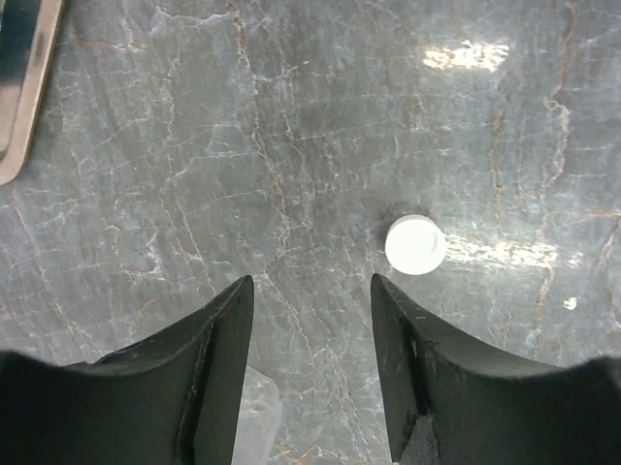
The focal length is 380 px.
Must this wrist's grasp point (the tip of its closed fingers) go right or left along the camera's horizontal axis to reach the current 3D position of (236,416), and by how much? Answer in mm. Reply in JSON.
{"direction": "left", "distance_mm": 23}

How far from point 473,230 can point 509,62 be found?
0.084 m

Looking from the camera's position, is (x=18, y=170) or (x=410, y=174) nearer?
(x=410, y=174)

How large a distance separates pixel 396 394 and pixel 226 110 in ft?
0.552

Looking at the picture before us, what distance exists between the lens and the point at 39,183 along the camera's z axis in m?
0.241

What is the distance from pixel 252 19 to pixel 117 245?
162mm

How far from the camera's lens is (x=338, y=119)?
20.0 centimetres

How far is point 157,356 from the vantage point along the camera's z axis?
0.074m

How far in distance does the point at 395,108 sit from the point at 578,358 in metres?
0.181

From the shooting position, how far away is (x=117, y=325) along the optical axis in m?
0.269

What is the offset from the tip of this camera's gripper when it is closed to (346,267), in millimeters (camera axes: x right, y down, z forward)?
(20, 1, 77)

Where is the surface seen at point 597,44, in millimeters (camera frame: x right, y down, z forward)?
(128, -86, 171)

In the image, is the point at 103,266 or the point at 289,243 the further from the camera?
the point at 103,266

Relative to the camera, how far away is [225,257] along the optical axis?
9.33 inches

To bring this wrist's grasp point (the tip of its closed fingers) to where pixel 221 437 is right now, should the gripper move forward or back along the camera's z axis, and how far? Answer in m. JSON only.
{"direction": "back", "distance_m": 0.052}

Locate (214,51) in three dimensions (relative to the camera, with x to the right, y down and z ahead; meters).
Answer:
(-0.053, -0.096, 0.198)

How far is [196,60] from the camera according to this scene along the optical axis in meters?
0.201

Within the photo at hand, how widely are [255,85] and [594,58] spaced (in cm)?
16.2

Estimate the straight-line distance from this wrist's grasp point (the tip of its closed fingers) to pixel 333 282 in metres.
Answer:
0.083

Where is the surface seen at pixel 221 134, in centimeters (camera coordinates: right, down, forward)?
(-5.3, -5.6, 21.2)

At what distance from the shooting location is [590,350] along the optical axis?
0.718 feet

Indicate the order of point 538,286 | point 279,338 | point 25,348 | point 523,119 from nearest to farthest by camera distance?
point 523,119, point 538,286, point 279,338, point 25,348

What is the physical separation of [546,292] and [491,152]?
0.086 meters

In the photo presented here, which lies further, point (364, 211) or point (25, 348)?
point (25, 348)

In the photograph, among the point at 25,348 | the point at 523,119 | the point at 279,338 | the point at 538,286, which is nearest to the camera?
the point at 523,119

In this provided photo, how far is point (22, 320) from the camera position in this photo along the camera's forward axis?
0.925 ft

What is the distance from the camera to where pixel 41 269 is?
263 millimetres
